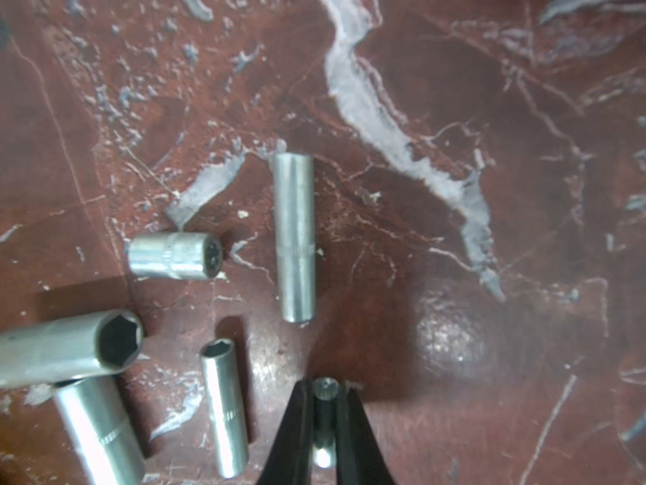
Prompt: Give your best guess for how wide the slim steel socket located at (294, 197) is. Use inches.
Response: 0.5 in

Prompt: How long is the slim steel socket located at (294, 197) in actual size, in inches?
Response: 1.8 in

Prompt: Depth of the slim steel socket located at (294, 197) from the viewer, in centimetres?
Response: 7.8 cm

